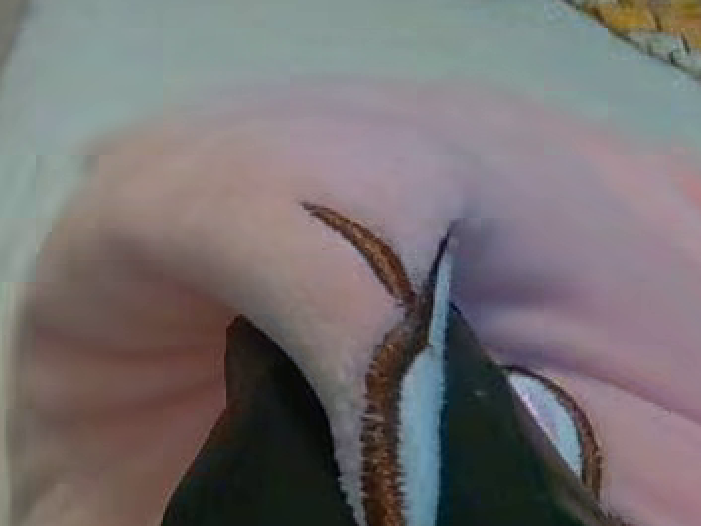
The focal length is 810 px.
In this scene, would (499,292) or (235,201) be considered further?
(499,292)

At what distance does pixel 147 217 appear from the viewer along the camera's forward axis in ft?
0.310

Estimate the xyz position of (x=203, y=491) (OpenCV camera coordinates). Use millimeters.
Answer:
(-11, 18, 63)

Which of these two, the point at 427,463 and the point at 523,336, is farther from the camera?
the point at 523,336

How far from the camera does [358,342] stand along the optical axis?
0.067 metres

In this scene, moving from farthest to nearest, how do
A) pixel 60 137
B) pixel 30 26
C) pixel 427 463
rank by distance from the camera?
pixel 30 26 → pixel 60 137 → pixel 427 463

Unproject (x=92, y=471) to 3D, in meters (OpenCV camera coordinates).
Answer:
(-0.043, 0.035, 0.132)

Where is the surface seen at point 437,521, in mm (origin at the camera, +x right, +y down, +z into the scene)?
(6, 19, 61)

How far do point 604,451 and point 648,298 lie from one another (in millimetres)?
37

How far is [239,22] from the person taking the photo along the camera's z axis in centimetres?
95.0

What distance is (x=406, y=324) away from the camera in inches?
2.71

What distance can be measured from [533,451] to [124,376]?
7.8 centimetres

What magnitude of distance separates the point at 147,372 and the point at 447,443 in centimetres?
6.8

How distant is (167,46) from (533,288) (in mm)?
803

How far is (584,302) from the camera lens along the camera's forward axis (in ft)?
0.384

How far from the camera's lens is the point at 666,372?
0.117 metres

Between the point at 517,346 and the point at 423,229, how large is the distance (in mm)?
36

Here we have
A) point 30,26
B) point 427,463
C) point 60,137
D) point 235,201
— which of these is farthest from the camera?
point 30,26

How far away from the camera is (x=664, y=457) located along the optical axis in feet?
0.316

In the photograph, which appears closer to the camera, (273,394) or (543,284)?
(273,394)

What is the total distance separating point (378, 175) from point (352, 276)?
18mm

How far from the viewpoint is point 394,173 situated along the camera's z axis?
0.288 feet

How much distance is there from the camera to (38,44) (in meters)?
0.803
